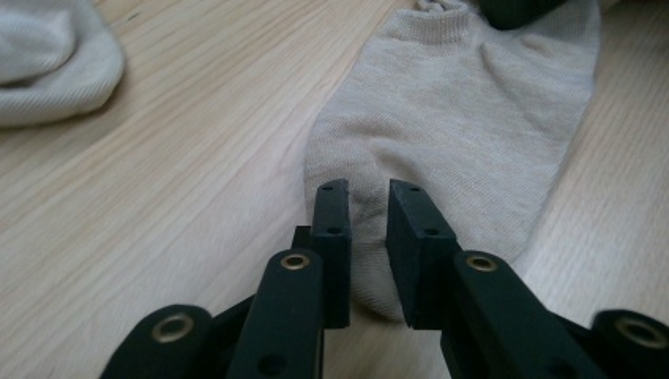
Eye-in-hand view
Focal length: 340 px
Distance of the surface at (223, 180) from the lens?
~123 mm
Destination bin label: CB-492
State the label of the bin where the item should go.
The item should go in the bin labelled CB-492.
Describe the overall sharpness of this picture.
Slightly soft and grainy
distance from the surface at (529, 147) to the bunched sock at (48, 63)?
~179 mm
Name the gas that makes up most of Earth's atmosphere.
Nitrogen
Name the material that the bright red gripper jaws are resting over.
The jaws are black, not red; they're over knitted fabric
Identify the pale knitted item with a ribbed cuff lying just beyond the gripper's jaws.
It is a light-coloured sock.
The surface at (529, 147) or the surface at (507, 275), which one's closer?
the surface at (507, 275)
